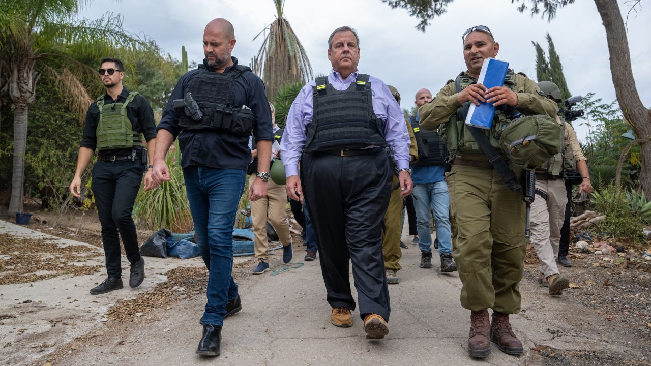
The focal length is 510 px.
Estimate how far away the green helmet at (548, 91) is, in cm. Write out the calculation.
Opposite edges: (537, 82), (561, 100)
True size: about 32.0 cm
Size in the image = sqrt((561 - 537)^2 + (100 - 82)^2) = 30 px
Depth = focal length * true size / size in the image = 510 * 32.0 / 30 = 544.0 cm
